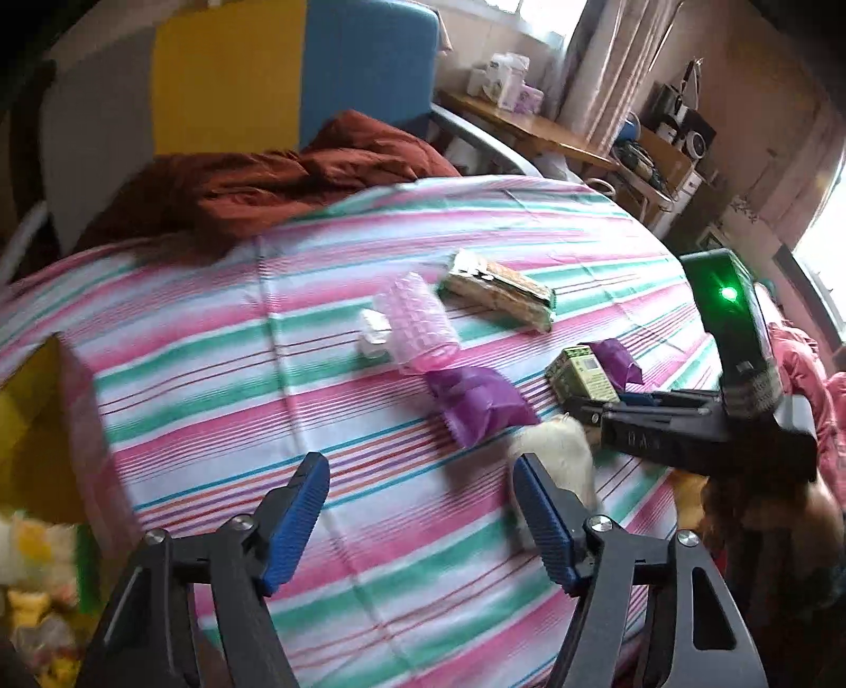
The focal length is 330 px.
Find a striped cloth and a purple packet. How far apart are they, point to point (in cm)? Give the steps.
Striped cloth: at (227, 369), depth ≈ 18.7 cm
Purple packet: at (477, 402), depth ≈ 18.2 cm
Difference in the image plane ≈ 16.0 cm
Depth difference = 18.7 - 18.2 = 0.5 cm
Straight-line distance = √(difference in the image plane² + depth difference²) = √(16.0² + 0.5²) = 16.0 cm
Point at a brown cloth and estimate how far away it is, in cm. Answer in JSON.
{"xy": [230, 197], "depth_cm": 22.4}
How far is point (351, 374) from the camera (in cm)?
20.7
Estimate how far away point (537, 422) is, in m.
0.192
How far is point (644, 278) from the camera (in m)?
0.398
